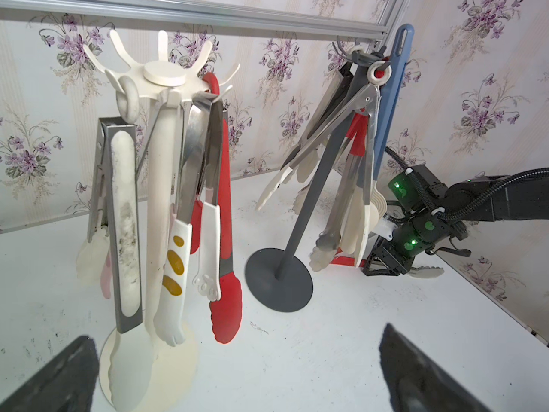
The spot at pixel (x=81, y=108) is how far from the cream-white rack at (x=162, y=75)? I need it in centimeters. About 43.3 cm.
Let me know the depth of the dark grey rack at (x=306, y=216). I need it in centimeters. About 49.4 cm.
How far away does the cream-white rack at (x=162, y=75) sit from the point where this was shot? I need it in centimeters. About 16.3 cm.
